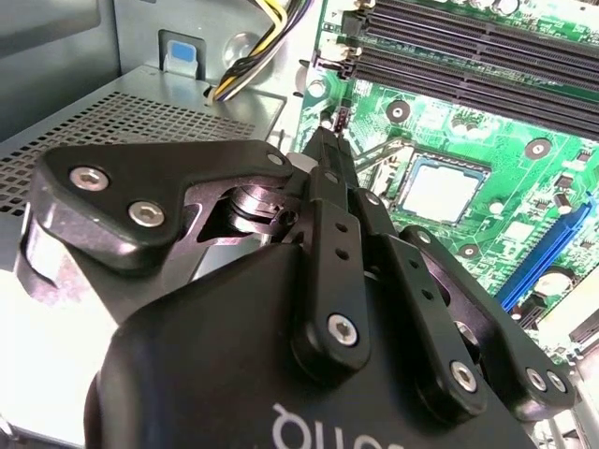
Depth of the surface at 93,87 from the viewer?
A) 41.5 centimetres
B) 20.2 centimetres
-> B
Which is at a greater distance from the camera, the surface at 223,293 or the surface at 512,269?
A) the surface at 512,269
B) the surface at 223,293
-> A
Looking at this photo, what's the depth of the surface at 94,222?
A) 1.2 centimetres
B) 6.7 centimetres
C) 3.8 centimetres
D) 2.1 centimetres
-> B
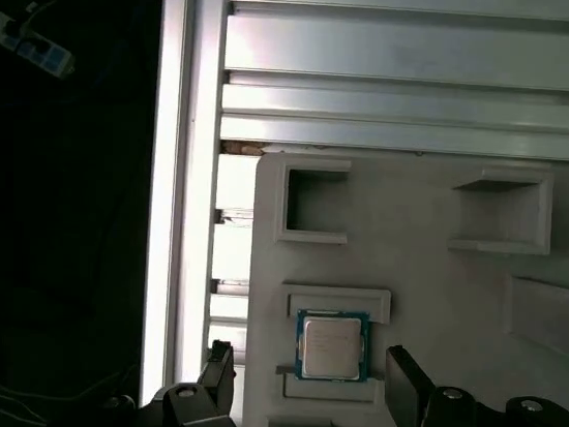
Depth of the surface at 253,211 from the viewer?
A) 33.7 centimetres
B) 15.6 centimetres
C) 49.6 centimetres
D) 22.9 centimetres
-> D
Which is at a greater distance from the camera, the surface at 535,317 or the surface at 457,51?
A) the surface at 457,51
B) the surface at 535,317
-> A
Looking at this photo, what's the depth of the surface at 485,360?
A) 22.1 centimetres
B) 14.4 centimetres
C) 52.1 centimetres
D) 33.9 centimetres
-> A
